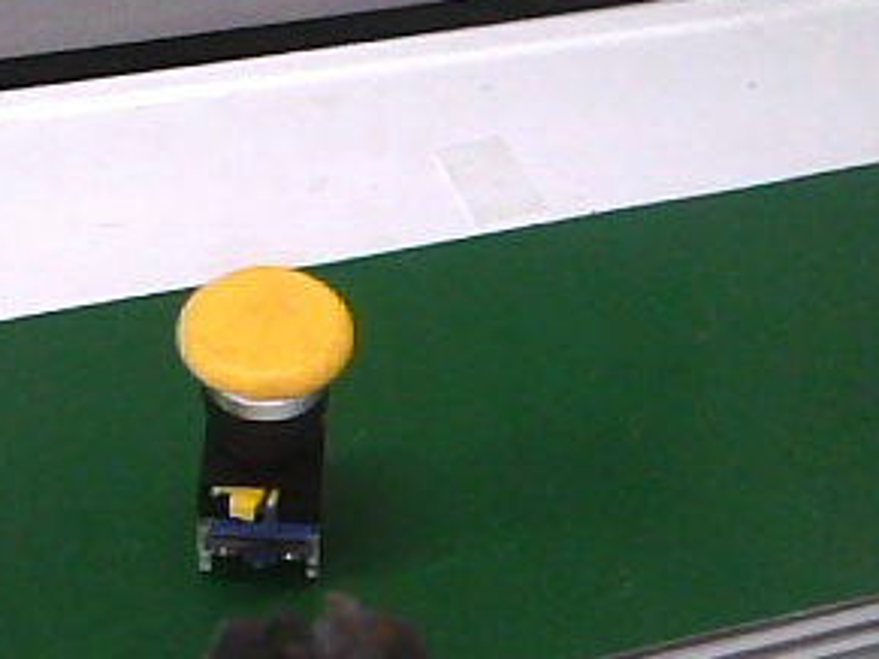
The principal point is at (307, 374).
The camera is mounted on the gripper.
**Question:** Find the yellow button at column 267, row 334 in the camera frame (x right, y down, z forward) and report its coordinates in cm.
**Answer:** -0.9, -0.9, 31.4

